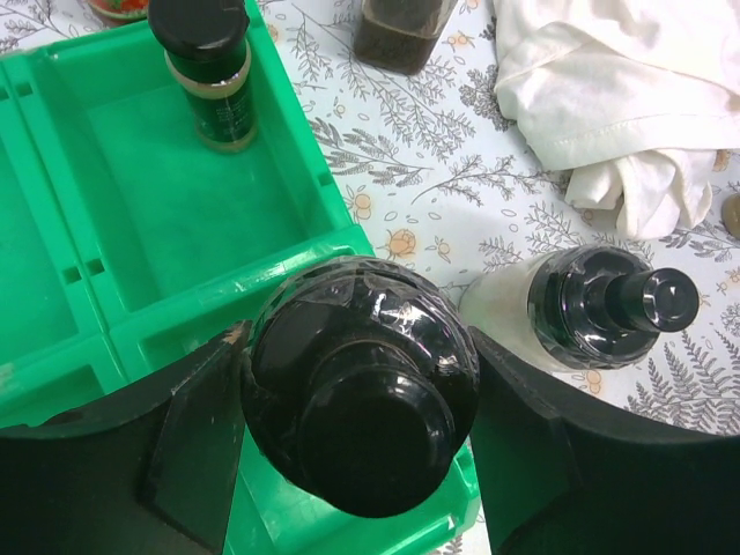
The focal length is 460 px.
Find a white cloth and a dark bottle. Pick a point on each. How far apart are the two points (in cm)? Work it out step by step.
White cloth: pixel (620, 89), depth ≈ 28.8 cm
Dark bottle: pixel (586, 306), depth ≈ 19.5 cm
Gap across the image ≈ 15.1 cm
Depth gap = 28.8 - 19.5 = 9.3 cm
Total distance = √(gap across the image² + depth gap²) = √(15.1² + 9.3²) = 17.7 cm
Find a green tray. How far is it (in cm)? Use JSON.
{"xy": [147, 239], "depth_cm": 27.6}
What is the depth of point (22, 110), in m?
0.201
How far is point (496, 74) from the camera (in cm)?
33.8
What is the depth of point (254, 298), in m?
0.212
